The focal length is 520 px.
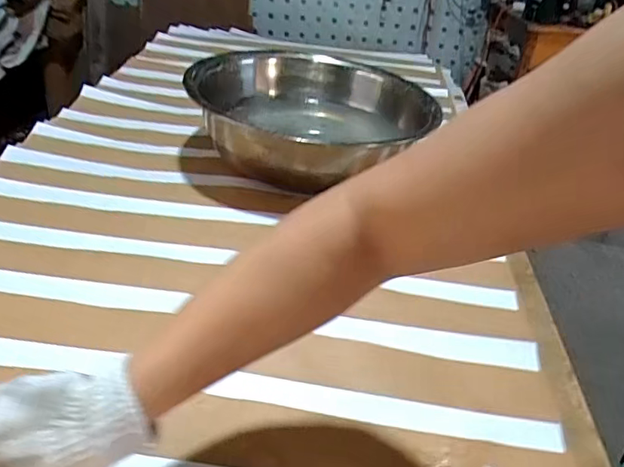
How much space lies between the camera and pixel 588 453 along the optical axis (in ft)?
2.18

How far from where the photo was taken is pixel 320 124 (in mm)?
862

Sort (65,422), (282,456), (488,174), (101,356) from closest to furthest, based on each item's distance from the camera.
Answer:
(488,174), (65,422), (282,456), (101,356)

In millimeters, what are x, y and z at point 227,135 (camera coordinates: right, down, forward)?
(-110, -129, 674)

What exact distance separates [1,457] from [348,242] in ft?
0.73

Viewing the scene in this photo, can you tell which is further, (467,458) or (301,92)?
(301,92)

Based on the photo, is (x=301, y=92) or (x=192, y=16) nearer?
(x=301, y=92)

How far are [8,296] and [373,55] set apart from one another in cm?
100.9

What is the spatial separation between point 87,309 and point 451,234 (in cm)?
37.8

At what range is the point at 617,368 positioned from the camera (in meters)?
1.48

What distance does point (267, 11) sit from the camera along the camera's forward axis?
2.35m

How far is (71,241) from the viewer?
58.9cm

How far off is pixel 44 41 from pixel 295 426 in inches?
84.24

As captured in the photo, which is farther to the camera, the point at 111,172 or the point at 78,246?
the point at 111,172

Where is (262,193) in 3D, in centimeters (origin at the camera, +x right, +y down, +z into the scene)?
(-6.7, -5.5, 69.8)

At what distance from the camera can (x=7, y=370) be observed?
442 millimetres

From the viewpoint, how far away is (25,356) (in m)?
0.45

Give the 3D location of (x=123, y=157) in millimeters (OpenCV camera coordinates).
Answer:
(-287, -116, 782)

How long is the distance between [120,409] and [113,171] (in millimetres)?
501

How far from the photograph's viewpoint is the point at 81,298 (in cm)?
50.9

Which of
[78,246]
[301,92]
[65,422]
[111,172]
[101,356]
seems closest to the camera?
[65,422]

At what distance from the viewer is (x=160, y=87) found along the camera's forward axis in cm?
100.1

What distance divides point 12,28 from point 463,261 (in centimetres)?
206.2
